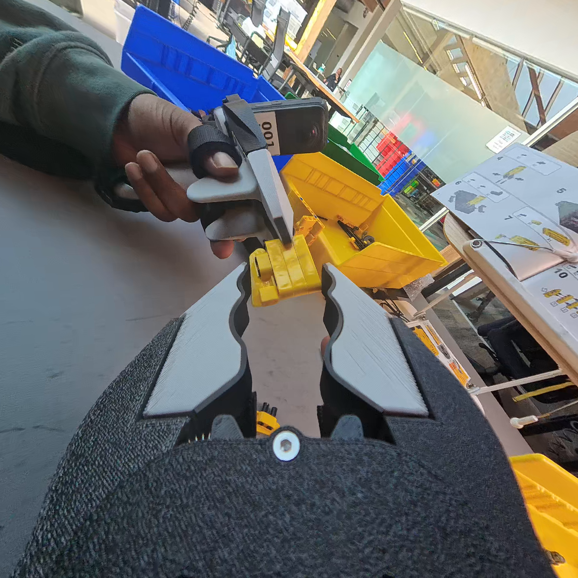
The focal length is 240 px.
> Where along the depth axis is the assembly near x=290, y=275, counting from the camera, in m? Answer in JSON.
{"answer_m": 0.134}
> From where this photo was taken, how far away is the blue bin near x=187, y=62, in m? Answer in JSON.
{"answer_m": 0.388}
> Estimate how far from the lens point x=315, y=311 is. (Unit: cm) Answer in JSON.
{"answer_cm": 30.9}
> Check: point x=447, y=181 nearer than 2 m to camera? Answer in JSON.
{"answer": false}
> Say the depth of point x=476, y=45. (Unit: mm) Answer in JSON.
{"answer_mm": 3656}
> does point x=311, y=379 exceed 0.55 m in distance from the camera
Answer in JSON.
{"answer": false}
